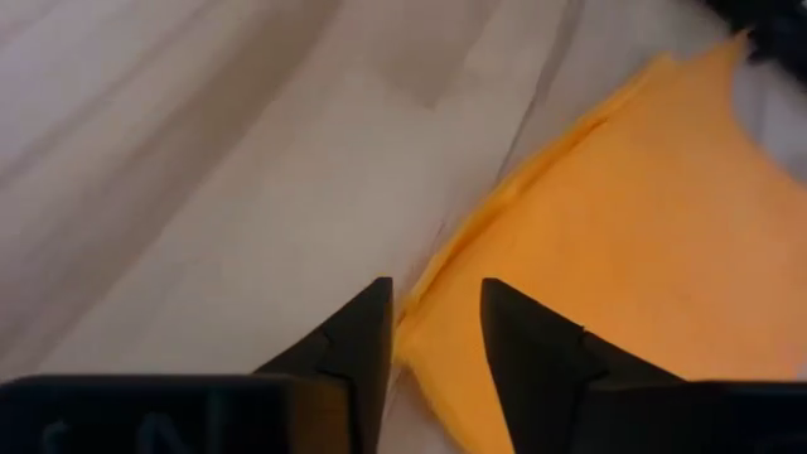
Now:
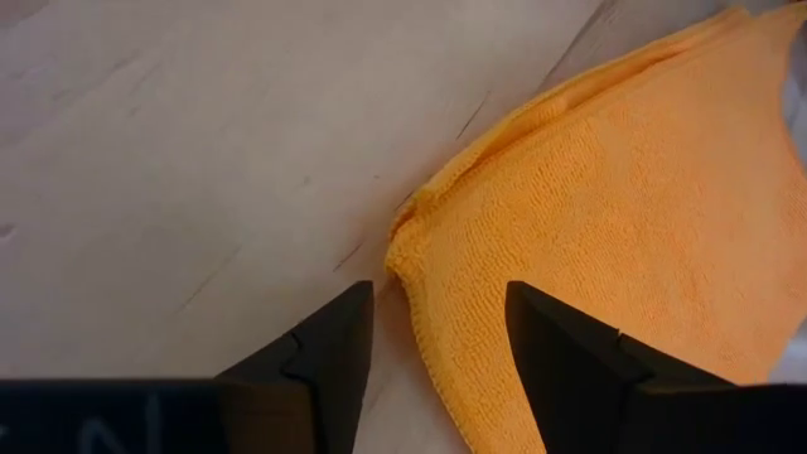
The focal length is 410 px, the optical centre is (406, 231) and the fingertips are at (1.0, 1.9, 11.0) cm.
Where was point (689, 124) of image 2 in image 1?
[641, 165]
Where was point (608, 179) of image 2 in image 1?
[573, 235]
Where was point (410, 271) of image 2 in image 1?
[412, 357]
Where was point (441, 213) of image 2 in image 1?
[428, 308]
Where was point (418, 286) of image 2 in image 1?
[421, 367]
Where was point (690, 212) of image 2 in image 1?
[662, 241]
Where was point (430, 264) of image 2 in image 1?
[430, 348]
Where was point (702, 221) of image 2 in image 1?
[681, 243]
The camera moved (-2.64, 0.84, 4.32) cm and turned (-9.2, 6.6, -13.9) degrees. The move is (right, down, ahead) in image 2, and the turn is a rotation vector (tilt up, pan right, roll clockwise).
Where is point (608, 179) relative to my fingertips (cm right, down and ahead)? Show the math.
Same point in image 1: (573, 235)
Lens distortion: small
Corrected for the turn = (573, 235) rotated by (9.2, -6.6, 13.9) degrees = (523, 204)
Parallax in x = 523 - 608 = -85 px
Pixels from centre = 523 - 406 = 117 px
Depth = (focal length · move right - pixels from centre · move ahead) / parallax = (410 · (-2.64) - 117 · 4.32) / (-85) = (-1082.4 - 505.44) / (-85) = -1587.84 / (-85) = 18.7 cm
Right of the camera = (x - centre x) · depth / focal length = (608 - 406) · 18.7 / 410 = 9.2 cm
Down from the camera = (y - centre y) · depth / focal length = (179 - 231) · 18.7 / 410 = -2.4 cm
From the fingertips = (right, down, depth) - fingertips = (9.2, -2.4, 18.7) - (1.0, 1.9, 11.0) = (8.2, -4.3, 7.7) cm
If I closed now, would that point be between the fingertips? no
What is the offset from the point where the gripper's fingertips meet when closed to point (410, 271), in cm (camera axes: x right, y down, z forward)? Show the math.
Same point in image 1: (412, 357)
Lens distortion: small
Corrected for the turn = (412, 357) rotated by (9.2, -6.6, 13.9) degrees = (344, 281)
Parallax in x = 344 - 410 = -66 px
Pixels from centre = 344 - 406 = -62 px
Depth = (focal length · move right - pixels from centre · move ahead) / parallax = (410 · (-2.64) - (-62) · 4.32) / (-66) = (-1082.4 - (-267.84)) / (-66) = -814.56 / (-66) = 12.3 cm
Right of the camera = (x - centre x) · depth / focal length = (410 - 406) · 12.3 / 410 = 0.1 cm
Down from the camera = (y - centre y) · depth / focal length = (271 - 231) · 12.3 / 410 = 1.2 cm
From the fingertips = (right, down, depth) - fingertips = (0.1, 1.2, 12.3) - (1.0, 1.9, 11.0) = (-0.9, -0.7, 1.3) cm
If I closed now, would that point be between the fingertips? maybe
